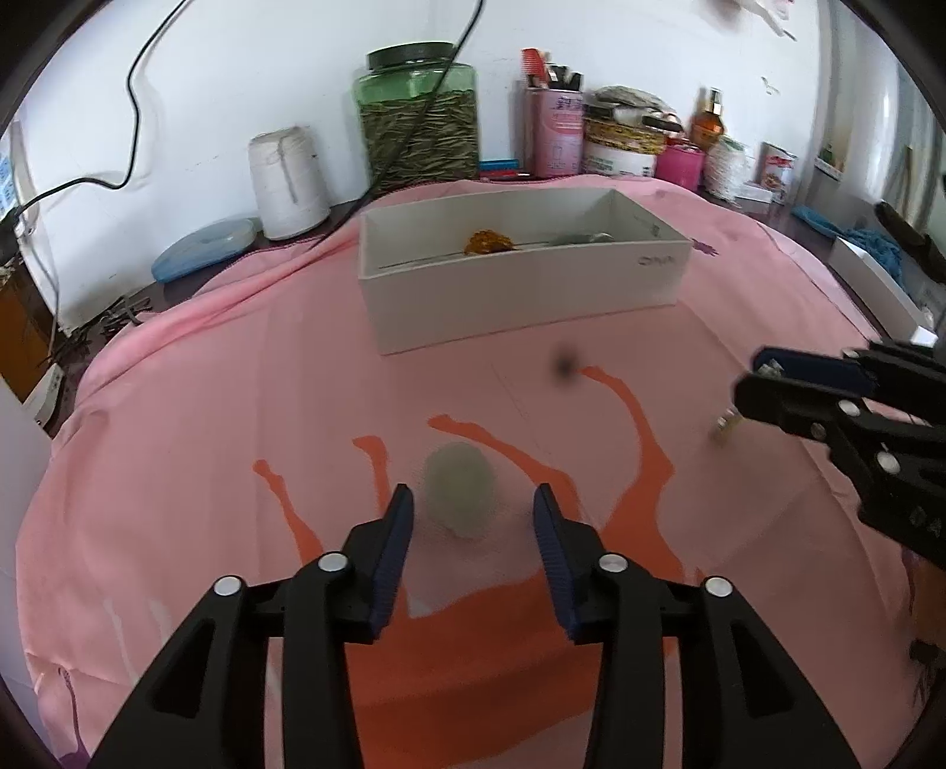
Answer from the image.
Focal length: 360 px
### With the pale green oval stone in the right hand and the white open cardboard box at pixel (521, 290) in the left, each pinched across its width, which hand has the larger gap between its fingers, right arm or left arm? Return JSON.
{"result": "left arm"}

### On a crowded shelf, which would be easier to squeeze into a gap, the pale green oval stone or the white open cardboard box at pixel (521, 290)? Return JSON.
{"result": "the pale green oval stone"}

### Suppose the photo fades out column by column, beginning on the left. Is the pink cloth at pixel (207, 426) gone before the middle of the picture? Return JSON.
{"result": "yes"}

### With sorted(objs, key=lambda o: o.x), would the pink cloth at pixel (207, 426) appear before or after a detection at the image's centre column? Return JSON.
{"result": "before"}

